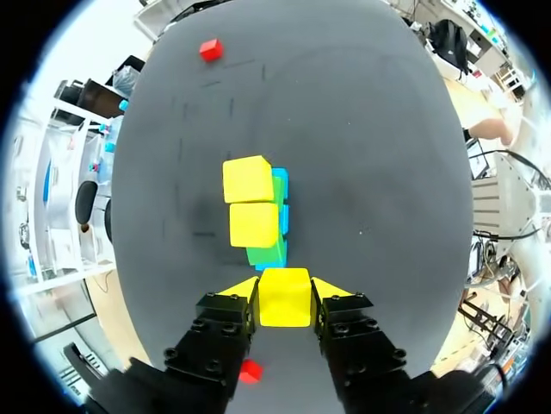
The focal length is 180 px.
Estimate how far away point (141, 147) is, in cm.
24.0
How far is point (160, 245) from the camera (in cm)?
23.1
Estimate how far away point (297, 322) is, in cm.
9.6
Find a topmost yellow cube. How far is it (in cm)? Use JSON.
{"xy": [245, 176], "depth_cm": 12.4}
